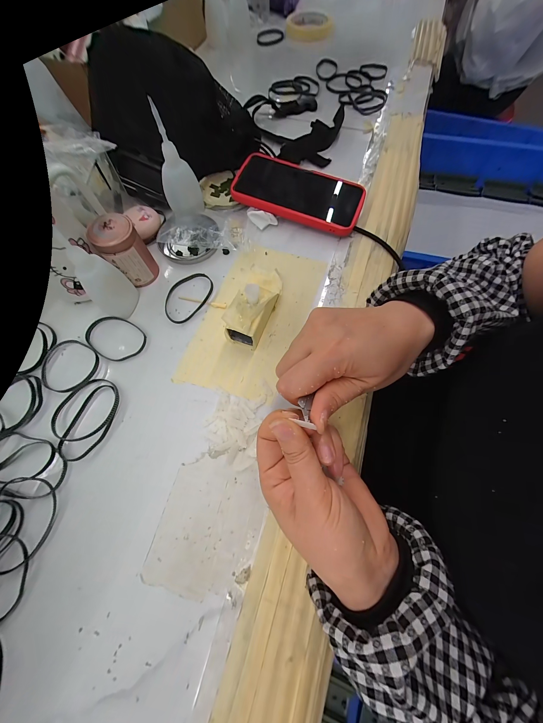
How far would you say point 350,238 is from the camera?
1.060ft

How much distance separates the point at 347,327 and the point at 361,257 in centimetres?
18.5

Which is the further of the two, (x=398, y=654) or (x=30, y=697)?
(x=30, y=697)

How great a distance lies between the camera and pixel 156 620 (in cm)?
18.9

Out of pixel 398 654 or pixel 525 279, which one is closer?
pixel 398 654

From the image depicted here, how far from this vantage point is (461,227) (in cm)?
57.3

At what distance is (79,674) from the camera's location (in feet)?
0.588

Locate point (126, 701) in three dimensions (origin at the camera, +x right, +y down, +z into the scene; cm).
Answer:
(-10.2, 23.9, 17.4)

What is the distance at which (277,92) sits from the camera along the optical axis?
0.470 metres

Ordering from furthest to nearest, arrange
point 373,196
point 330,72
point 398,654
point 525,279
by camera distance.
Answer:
point 330,72 → point 373,196 → point 525,279 → point 398,654

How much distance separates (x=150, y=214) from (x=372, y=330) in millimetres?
316

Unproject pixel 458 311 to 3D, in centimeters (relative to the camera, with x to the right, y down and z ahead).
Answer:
(13.8, -3.7, 18.3)

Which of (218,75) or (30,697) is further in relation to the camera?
(218,75)

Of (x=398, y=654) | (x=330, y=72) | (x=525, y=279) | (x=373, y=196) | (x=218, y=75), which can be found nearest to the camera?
(x=398, y=654)

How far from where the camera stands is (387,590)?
0.154 metres

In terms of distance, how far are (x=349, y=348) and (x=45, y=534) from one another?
11.54 inches

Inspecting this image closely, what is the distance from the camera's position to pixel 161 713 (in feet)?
0.562

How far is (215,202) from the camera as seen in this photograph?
1.168 ft

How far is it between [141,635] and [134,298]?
304 mm

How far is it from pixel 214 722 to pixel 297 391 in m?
0.234

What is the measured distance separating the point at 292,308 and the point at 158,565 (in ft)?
0.887

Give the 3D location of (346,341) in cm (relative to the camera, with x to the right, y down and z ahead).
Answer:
(5.0, -1.3, 16.4)

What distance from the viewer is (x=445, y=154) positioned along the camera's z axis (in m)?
0.573
